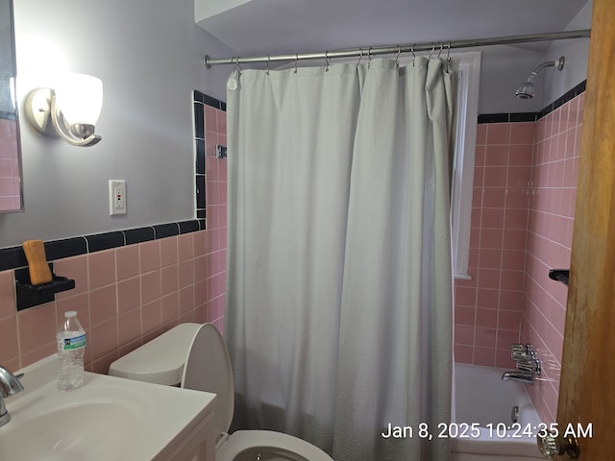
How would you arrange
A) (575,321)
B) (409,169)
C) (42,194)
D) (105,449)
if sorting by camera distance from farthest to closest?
(409,169)
(42,194)
(105,449)
(575,321)

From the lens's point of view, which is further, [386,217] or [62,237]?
[386,217]

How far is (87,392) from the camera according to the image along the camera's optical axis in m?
1.08

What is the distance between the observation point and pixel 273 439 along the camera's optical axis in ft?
5.10

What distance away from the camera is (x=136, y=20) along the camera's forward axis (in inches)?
57.0

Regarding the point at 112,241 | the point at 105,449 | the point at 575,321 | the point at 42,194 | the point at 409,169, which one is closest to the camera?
the point at 575,321

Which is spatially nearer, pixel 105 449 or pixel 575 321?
pixel 575 321

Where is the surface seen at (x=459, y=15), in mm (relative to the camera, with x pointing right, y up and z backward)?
(718, 1012, -1840)

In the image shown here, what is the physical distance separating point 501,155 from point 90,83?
2179 mm

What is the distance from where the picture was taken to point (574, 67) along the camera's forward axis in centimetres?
176

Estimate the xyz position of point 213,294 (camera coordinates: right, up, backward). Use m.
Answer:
(-0.48, -0.33, -2.01)

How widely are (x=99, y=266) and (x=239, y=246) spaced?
725 mm

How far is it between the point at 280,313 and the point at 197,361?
23.0 inches

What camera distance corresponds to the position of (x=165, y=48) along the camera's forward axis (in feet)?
5.27

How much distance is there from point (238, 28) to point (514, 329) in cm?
234

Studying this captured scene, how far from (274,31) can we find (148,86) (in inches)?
30.4

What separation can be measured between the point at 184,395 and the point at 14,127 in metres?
0.84

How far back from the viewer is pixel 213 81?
1936 millimetres

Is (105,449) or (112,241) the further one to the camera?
(112,241)

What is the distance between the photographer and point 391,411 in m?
1.73

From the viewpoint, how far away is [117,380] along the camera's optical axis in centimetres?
114

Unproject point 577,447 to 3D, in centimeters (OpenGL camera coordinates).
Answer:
(50, -40, -72)

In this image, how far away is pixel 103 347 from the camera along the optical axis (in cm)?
132
